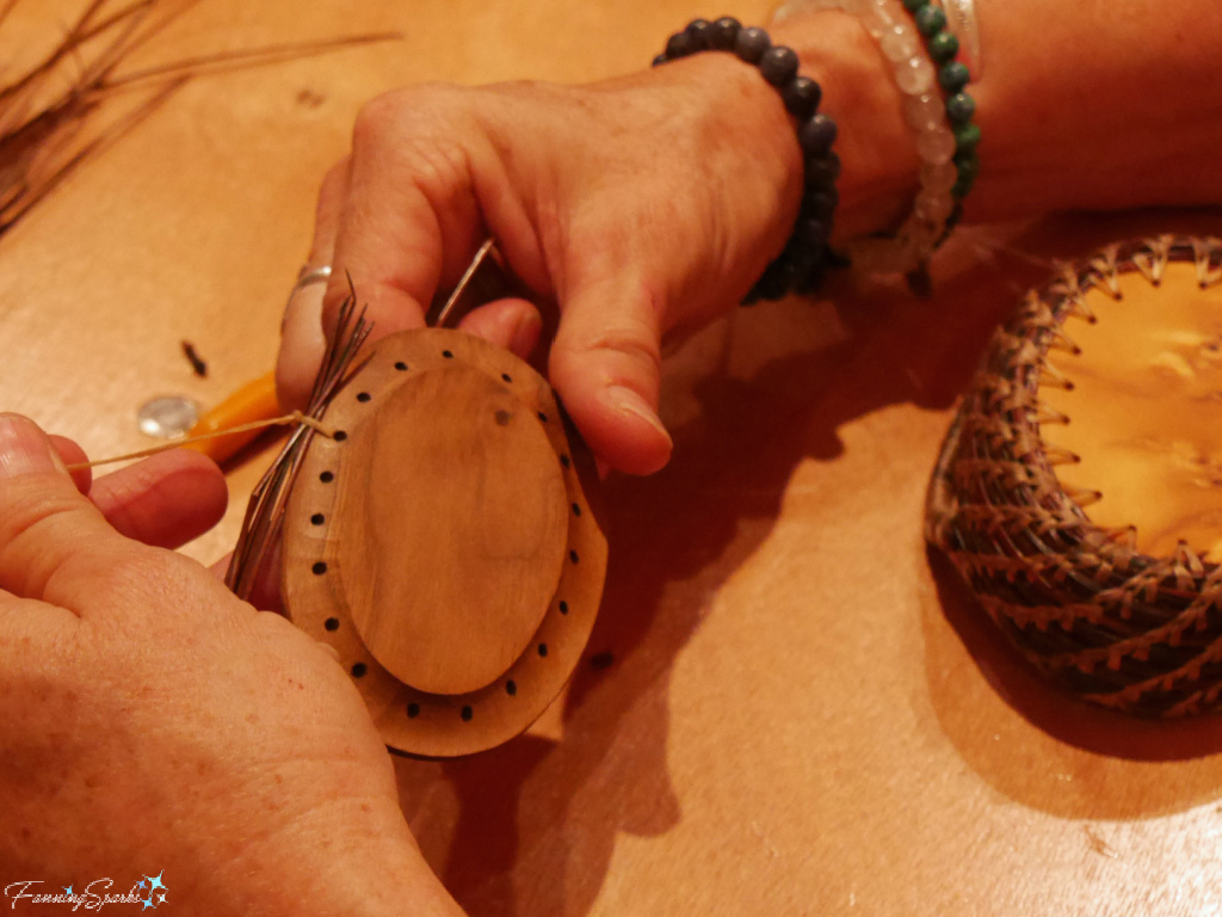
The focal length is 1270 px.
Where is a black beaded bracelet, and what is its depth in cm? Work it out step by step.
Location: (810, 139)
Edges: (734, 18), (818, 285)
Span in the image = √((818 − 734)² + (285 − 18)²) = 280 px
Actual span ≈ 7.0 cm
Depth = focal length × actual span ÷ span in the image = 1270 × 7.0 ÷ 280 = 31.8 cm
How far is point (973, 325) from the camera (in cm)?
35.1
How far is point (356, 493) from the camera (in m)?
0.230
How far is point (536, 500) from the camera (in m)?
0.248
